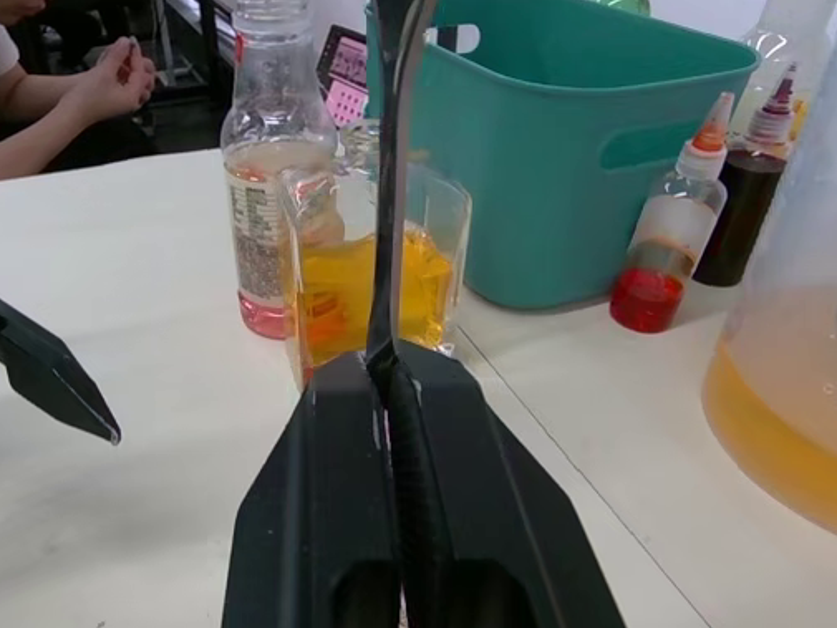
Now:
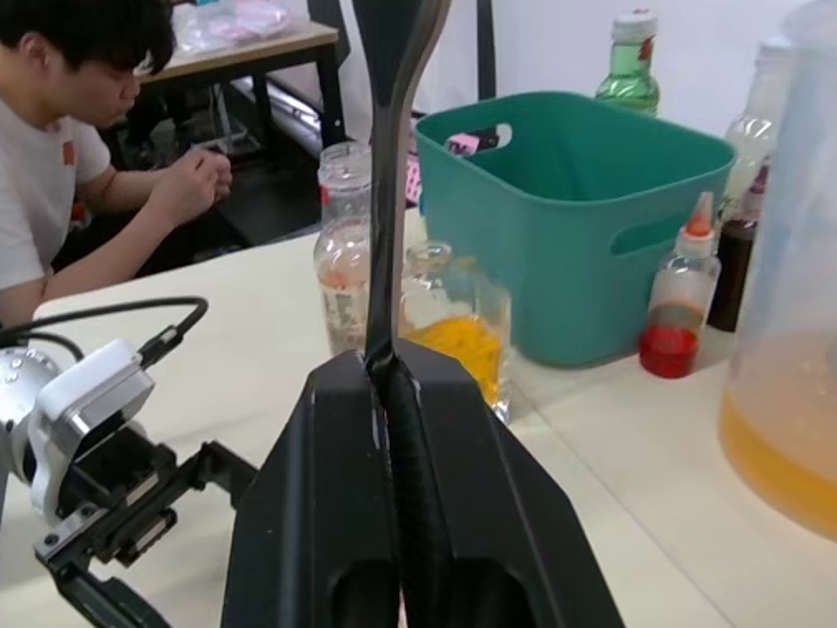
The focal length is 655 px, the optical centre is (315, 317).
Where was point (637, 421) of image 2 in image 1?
[607, 379]
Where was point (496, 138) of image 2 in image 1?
[456, 43]
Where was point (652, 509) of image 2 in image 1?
[625, 487]
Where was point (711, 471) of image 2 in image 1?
[696, 444]
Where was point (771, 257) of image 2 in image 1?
[819, 166]
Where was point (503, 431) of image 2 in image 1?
on the gripper
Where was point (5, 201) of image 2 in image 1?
out of view
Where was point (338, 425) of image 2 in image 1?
on the gripper
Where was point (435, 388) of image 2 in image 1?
on the gripper
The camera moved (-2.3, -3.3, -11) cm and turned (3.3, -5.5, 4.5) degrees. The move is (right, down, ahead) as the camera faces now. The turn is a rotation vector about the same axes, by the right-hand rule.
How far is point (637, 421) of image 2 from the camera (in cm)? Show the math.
Match in image 1: (607, 379)
Lens distortion: small
With the camera's turn undone = (607, 379) rotated by (-3.3, 5.5, -4.5) degrees = (694, 394)
Shift in x = 694 - 637 = 57 px
Pixels from centre = 694 - 315 = 379 px
Depth = (focal length * move right - pixels from centre * move ahead) / shift = (655 * (-2.3) - 379 * (-11)) / 57 = (-1506.5 - (-4169)) / 57 = 2662.5 / 57 = 46.7 cm
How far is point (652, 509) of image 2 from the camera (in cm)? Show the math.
Match in image 1: (625, 487)
Lens distortion: small
With the camera's turn undone = (625, 487) rotated by (-3.3, 5.5, -4.5) degrees = (727, 509)
Shift in x = 727 - 652 = 75 px
Pixels from centre = 727 - 315 = 412 px
Depth = (focal length * move right - pixels from centre * move ahead) / shift = (655 * (-2.3) - 412 * (-11)) / 75 = (-1506.5 - (-4532)) / 75 = 3025.5 / 75 = 40.3 cm
